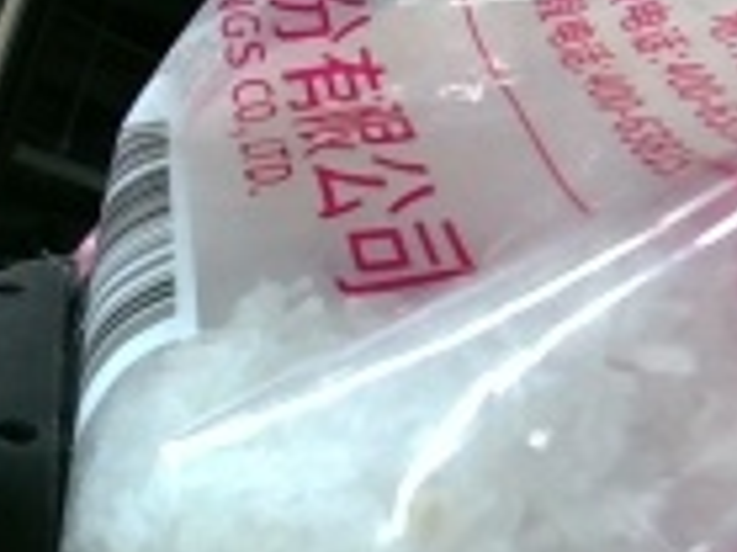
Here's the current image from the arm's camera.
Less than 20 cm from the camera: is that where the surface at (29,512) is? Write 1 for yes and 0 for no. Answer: 1
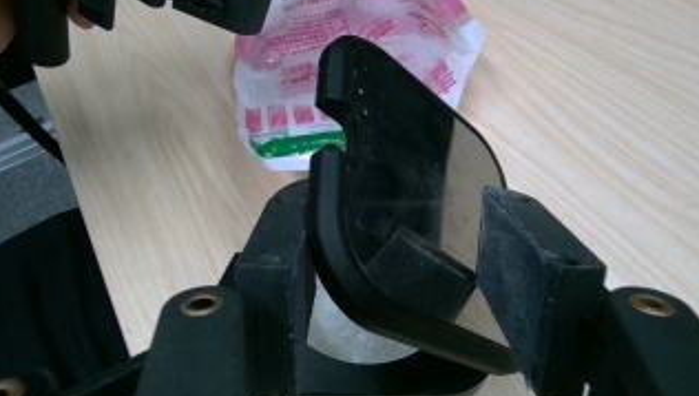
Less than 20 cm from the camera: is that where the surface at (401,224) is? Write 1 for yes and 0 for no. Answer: 1
